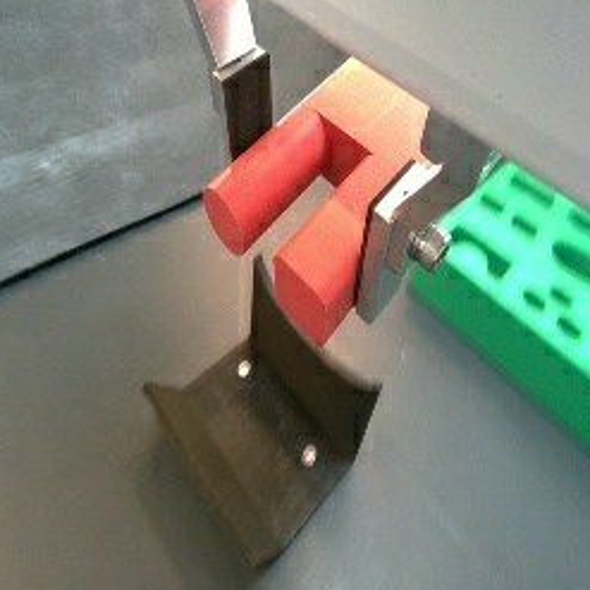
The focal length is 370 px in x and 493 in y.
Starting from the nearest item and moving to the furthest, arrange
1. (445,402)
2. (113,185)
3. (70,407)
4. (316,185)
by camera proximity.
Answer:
(70,407), (445,402), (113,185), (316,185)

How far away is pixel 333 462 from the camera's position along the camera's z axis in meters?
0.28

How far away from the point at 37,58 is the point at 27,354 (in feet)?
0.73

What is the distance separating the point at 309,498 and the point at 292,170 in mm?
181

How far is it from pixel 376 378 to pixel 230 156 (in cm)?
22.9

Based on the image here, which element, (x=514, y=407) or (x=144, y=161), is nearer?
(x=514, y=407)

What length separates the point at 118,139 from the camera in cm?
39.3

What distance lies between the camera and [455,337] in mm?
376

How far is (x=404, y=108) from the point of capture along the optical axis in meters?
0.15

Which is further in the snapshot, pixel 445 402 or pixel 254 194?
pixel 445 402

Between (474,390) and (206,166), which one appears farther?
(206,166)

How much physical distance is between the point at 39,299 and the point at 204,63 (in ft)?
0.93

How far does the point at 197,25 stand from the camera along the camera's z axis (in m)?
0.13

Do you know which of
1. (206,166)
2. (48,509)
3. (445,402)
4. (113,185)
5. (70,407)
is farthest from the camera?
(206,166)

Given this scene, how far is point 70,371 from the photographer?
293 mm

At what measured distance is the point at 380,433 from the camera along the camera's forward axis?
30.3cm

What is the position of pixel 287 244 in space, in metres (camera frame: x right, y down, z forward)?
(-0.002, -0.013, 0.126)

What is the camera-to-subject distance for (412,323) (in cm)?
38.0

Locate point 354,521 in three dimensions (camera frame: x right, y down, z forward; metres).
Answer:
(0.042, 0.120, 0.261)

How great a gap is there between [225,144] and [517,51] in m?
0.11

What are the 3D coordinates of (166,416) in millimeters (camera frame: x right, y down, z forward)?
(-85, 60, 243)

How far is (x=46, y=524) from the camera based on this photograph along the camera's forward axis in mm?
231

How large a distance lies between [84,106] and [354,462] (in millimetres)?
368
